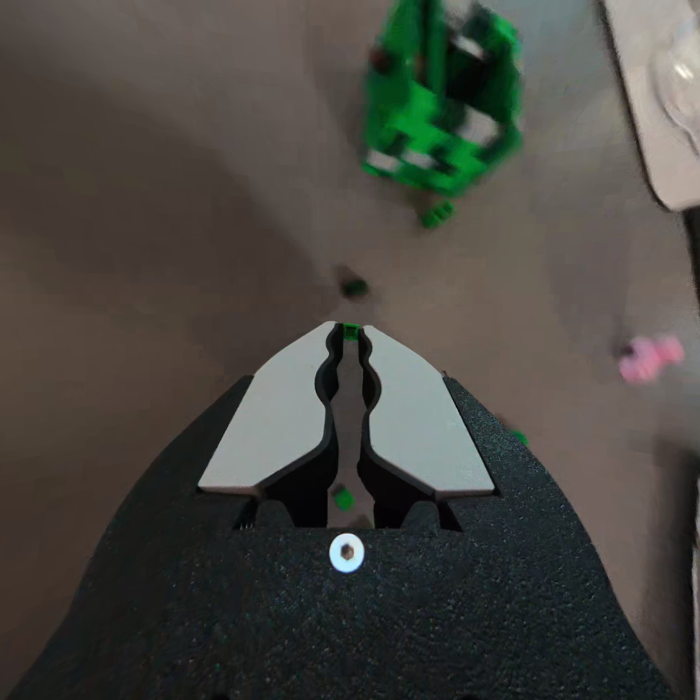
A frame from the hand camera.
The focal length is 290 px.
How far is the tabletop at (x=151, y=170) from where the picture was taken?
About 0.131 metres from the camera.

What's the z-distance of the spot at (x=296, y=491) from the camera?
0.068 metres.

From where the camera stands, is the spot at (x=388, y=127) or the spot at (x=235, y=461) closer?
Should be the spot at (x=235, y=461).

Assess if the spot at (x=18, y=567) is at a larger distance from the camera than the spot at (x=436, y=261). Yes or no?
No.

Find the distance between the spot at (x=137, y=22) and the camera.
About 0.133 metres from the camera.

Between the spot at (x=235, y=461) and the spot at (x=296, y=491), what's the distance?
The distance is about 0.016 metres.

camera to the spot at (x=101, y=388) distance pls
I'd estimate 0.119 metres.

